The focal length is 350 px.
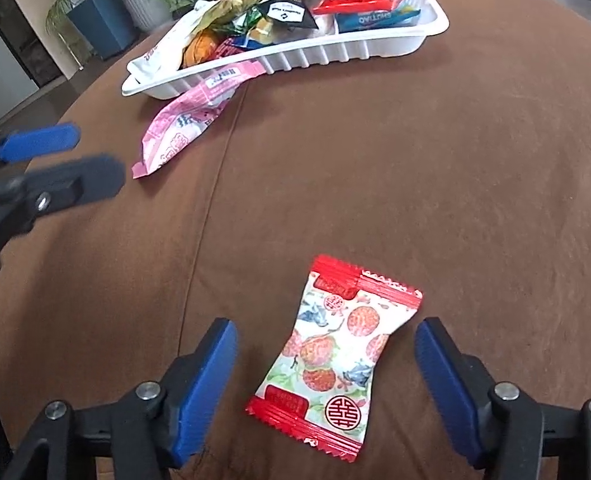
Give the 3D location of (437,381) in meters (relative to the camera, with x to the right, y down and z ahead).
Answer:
(0.039, 0.040, 0.084)

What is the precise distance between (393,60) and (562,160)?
0.448 feet

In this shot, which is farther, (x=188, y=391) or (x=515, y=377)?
(x=515, y=377)

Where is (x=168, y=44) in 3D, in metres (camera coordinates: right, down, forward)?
(-0.127, -0.187, 0.276)

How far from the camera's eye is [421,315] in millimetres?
120

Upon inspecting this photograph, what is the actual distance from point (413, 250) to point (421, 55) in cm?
16.1

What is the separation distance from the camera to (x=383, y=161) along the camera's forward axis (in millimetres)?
165

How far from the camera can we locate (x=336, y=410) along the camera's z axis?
10.7cm

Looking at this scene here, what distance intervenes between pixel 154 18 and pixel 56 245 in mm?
2133

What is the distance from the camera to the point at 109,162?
0.101 meters

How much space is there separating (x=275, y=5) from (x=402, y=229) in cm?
20.2

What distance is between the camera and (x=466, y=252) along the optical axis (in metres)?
0.127

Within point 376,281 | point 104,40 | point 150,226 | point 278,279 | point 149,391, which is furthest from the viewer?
point 104,40

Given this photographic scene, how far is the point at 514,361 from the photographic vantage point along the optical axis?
3.90 inches

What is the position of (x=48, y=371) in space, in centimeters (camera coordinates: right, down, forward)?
(-15.3, 8.0, 15.8)

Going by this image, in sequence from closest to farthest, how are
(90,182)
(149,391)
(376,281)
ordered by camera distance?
(149,391) < (90,182) < (376,281)

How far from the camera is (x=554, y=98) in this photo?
0.154 m

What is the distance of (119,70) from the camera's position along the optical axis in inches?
15.45

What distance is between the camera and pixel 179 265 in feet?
0.550

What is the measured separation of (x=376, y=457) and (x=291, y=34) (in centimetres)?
27.8

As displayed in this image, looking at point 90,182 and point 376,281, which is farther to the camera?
point 376,281

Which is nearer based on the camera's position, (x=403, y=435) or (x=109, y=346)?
(x=403, y=435)

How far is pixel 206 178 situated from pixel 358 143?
91 millimetres
